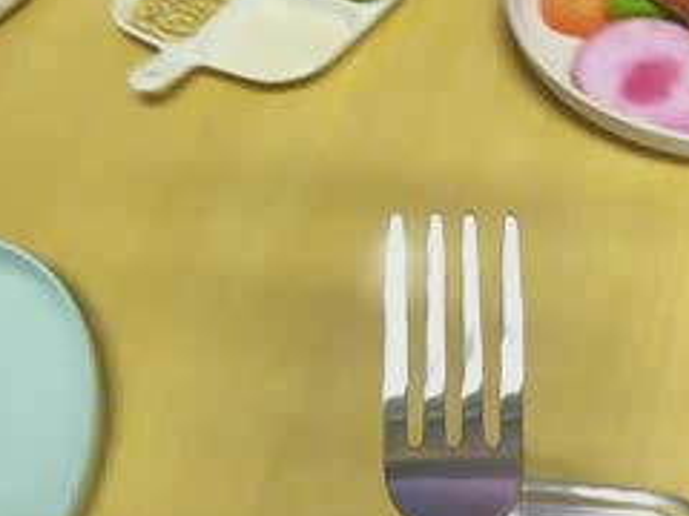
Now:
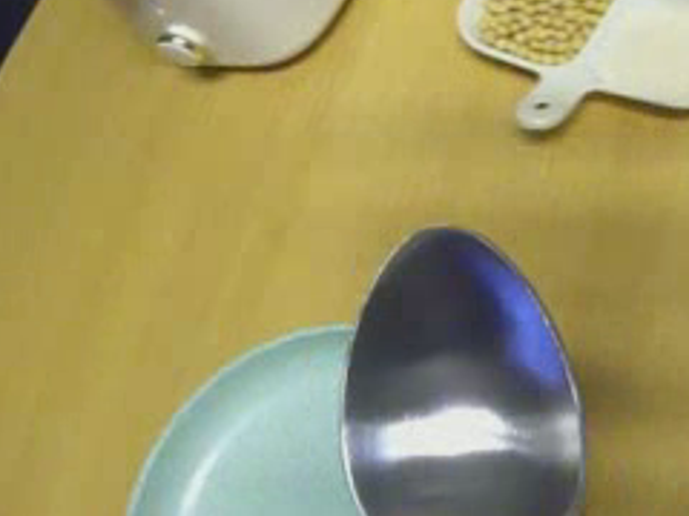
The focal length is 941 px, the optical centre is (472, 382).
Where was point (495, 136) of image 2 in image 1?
[119, 98]
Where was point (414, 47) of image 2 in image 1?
[80, 23]
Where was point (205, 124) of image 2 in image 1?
out of view
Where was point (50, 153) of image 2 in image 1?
out of view
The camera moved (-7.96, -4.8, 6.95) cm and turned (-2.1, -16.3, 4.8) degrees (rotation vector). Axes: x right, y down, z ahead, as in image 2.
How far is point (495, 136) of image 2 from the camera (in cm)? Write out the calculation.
In image 1: (119, 98)
Lens distortion: too large to triangulate
Estimated depth ≈ 42.1 cm
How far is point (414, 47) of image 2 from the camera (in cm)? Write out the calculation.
In image 1: (80, 23)
Lens distortion: too large to triangulate
Estimated depth ≈ 46.2 cm
